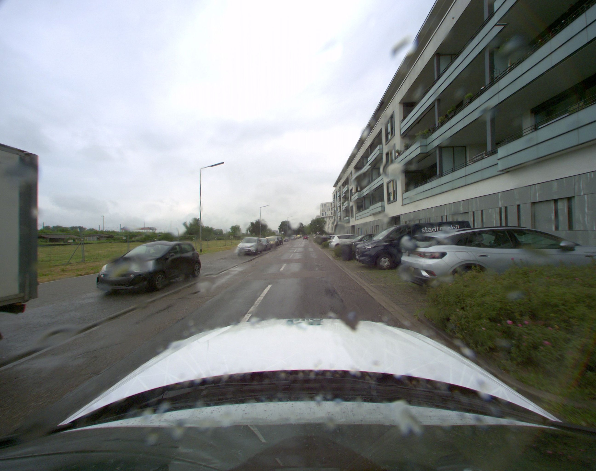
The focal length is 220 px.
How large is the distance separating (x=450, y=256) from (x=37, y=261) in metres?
7.46

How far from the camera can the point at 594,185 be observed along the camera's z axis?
301 inches

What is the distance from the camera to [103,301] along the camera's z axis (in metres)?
6.06

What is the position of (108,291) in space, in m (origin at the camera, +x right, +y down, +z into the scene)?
(-5.77, 1.68, 6.63)

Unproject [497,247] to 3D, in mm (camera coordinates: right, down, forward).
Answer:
(4430, 298, 5061)

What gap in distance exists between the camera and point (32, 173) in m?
3.39

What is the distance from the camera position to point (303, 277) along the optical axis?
27.6 ft

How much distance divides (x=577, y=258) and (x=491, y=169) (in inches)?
371

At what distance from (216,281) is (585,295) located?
29.5 ft

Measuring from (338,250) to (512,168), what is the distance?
31.3 feet

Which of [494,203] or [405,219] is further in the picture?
[405,219]

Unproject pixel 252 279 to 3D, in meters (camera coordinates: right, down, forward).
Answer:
(-1.90, 1.71, 8.49)

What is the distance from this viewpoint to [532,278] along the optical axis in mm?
3075

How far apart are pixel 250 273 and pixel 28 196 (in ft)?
24.5

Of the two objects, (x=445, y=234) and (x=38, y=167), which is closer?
(x=38, y=167)

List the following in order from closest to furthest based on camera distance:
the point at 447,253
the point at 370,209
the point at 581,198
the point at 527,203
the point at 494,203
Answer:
the point at 447,253
the point at 581,198
the point at 527,203
the point at 494,203
the point at 370,209

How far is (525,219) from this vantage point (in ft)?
33.1

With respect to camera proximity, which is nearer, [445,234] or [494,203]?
[445,234]

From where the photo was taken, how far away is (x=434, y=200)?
56.1 feet

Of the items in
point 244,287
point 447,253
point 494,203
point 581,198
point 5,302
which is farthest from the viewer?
point 494,203

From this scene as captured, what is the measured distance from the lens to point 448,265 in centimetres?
485

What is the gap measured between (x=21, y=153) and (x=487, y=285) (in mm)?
7002

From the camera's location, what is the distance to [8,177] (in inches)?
125
